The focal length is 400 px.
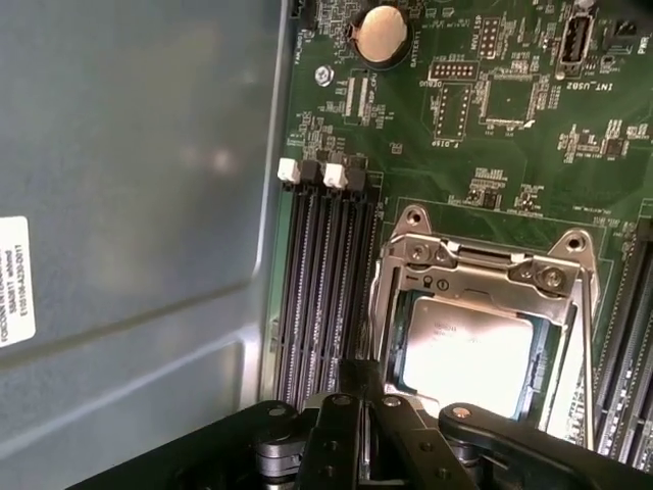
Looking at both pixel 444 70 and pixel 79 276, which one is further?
pixel 444 70

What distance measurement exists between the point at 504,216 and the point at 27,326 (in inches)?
5.79

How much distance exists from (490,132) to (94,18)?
124 mm

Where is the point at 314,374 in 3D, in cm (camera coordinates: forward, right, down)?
(18.3, -0.6, 5.6)

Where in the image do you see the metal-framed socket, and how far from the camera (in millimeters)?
(555, 278), 135 millimeters

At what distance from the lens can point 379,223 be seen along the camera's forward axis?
16.4 cm

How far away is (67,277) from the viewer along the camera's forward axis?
10.2 cm

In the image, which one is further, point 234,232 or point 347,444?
point 234,232

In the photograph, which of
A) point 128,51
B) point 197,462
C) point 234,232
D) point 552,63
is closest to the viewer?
point 197,462

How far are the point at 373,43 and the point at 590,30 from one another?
0.228 feet

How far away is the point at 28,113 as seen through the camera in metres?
0.087

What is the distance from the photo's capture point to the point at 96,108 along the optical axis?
10.1 centimetres

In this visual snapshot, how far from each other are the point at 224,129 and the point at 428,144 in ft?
0.248

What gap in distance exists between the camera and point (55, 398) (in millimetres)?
106

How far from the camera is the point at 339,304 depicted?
173 mm

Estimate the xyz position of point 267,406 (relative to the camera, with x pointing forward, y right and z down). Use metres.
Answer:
(0.111, -0.016, 0.043)

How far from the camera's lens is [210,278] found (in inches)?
6.09

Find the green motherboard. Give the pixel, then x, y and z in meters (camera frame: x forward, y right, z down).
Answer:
(510, 153), at (0.140, 0.064, -0.034)

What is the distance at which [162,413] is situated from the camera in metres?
0.149
